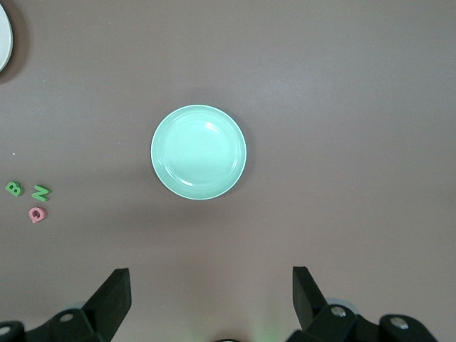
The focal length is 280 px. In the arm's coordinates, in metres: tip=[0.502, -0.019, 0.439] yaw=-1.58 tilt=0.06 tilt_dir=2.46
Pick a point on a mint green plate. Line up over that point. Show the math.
Mint green plate: at (198, 151)
Going straight down, the gripper lands at: (230, 167)
Offset right in the picture ≈ -0.067 m
Offset up in the picture ≈ 0.034 m
Picture right, in the arm's axes = (cos(yaw), sin(yaw)) = (cos(-1.58), sin(-1.58)) = (-0.009, -1.000)
Picture up, in the arm's axes = (-sin(yaw), cos(yaw)) = (1.000, -0.009)
Move = offset right × picture right + offset up × picture up = -0.067 × (-0.009, -1.000) + 0.034 × (1.000, -0.009) = (0.035, 0.067) m
New position = tip + move = (0.502, -0.019) + (0.035, 0.067) = (0.537, 0.048) m
Length of the move = √(0.035² + 0.067²) = 0.076 m
Already lined up (within 0.02 m)? 0.076 ≥ 0.02, so no
